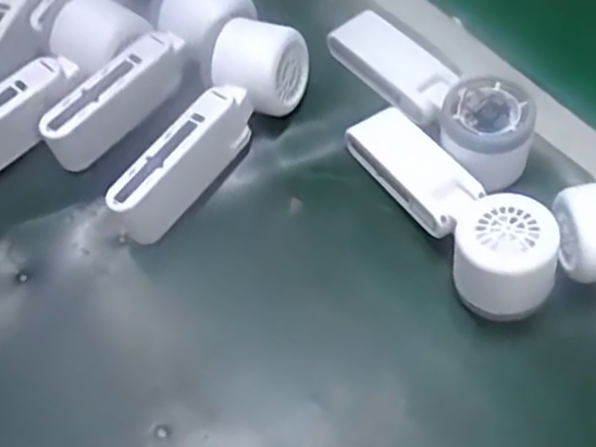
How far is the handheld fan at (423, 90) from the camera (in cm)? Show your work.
Edge pixels: (348, 20), (523, 170)
Real span ~ 15.4 cm
Apparent span = sqrt((523 - 348)**2 + (170 - 20)**2) = 230 px
Focal length ~ 720 px
Distance from the camera = focal length * real span / apparent span = 720 * 15.4 / 230 = 48.2 cm
